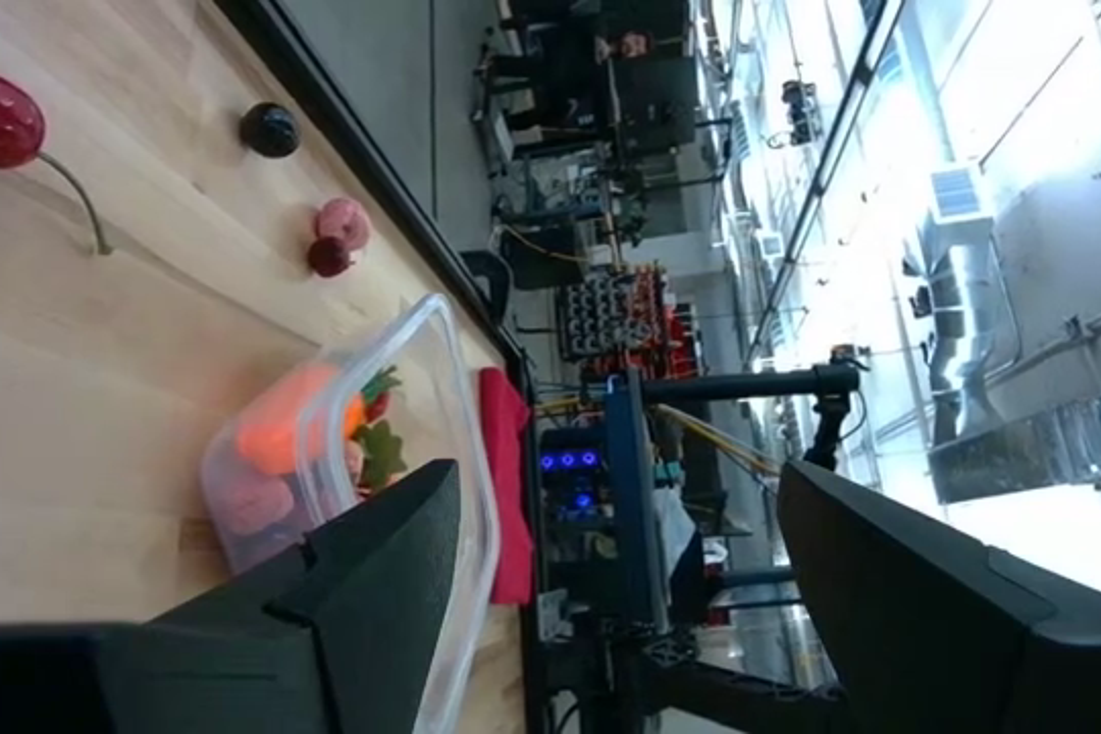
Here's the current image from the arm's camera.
Q: For a person standing where the camera is and facing the same way, which hand, left or right, is nearer to the dark berry?
A: left
Q: Suppose two copies of the dark berry slid sideways at the same speed in opposite directions. Which way, right or left, is the one that exits the photo last going?
A: right
